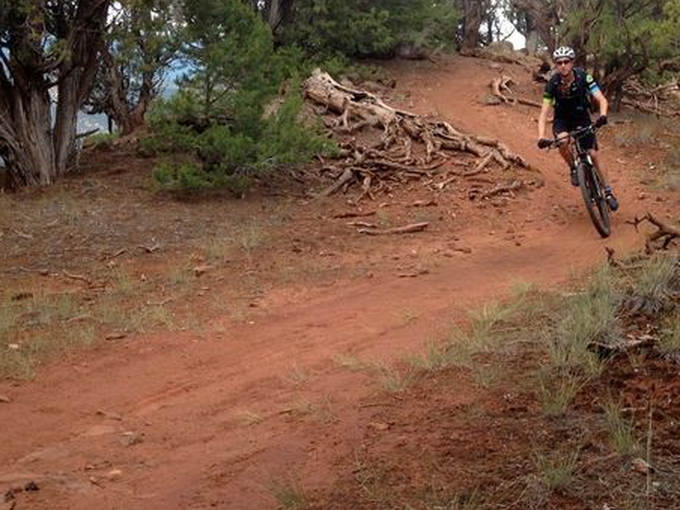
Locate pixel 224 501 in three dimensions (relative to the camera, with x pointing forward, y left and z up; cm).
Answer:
(395, 50, -108)

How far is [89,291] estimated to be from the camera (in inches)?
352

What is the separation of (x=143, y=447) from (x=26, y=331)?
3.01 meters

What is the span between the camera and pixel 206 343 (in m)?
6.89

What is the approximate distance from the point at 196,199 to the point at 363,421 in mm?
8675

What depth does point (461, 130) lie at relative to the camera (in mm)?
17143

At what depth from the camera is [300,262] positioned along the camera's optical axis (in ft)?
32.0

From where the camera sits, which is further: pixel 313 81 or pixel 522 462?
pixel 313 81

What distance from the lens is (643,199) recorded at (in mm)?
11987

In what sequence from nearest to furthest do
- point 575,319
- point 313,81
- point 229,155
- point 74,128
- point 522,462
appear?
1. point 522,462
2. point 575,319
3. point 229,155
4. point 74,128
5. point 313,81

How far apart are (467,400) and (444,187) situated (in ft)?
28.9

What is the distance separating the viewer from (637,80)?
21543 millimetres

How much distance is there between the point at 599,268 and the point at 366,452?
3.94m

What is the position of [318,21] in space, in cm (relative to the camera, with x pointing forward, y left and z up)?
(2228, 56, 608)

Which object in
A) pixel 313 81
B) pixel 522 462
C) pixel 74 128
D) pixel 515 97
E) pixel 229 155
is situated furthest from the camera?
pixel 515 97

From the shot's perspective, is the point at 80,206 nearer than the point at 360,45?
Yes

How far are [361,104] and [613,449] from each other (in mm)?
13700

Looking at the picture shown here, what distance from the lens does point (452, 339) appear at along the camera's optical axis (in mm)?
6043

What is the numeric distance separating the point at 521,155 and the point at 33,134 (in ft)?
27.2

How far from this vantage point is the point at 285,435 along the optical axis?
15.5 ft

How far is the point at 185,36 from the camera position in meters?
12.4

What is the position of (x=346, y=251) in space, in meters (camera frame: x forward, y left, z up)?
(10.34, -0.09, 0.04)

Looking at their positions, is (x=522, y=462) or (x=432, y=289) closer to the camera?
(x=522, y=462)
